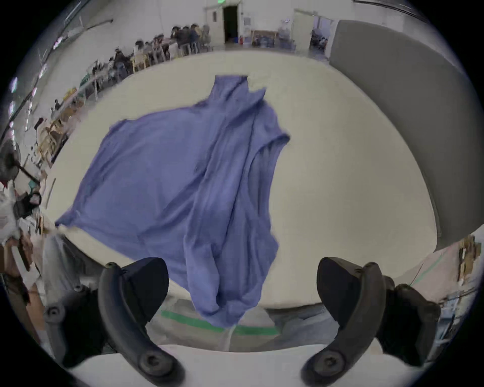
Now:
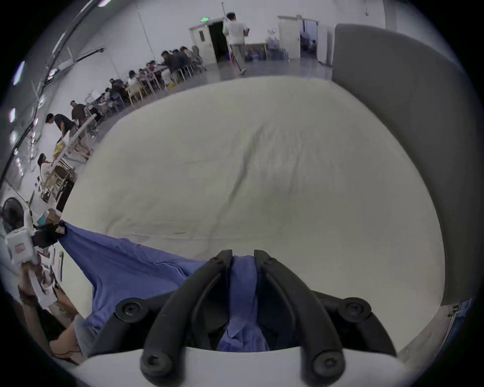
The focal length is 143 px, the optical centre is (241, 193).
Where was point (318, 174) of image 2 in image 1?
[299, 95]
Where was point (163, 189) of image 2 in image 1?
[177, 98]
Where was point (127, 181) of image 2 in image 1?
[142, 101]
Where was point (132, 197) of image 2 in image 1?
[147, 107]
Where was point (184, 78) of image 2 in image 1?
[190, 54]
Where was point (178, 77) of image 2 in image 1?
[184, 52]
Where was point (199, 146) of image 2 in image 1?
[210, 79]
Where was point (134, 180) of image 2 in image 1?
[149, 99]
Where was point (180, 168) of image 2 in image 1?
[193, 88]
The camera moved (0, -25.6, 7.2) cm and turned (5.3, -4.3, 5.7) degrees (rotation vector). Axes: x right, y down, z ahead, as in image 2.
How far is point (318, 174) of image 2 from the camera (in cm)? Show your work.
In image 1: (299, 95)
Lens distortion: too large to triangulate
Depth ≈ 31.6 cm
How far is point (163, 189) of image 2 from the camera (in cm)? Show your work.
In image 1: (177, 98)
Lens distortion: too large to triangulate
Depth ≈ 36.2 cm
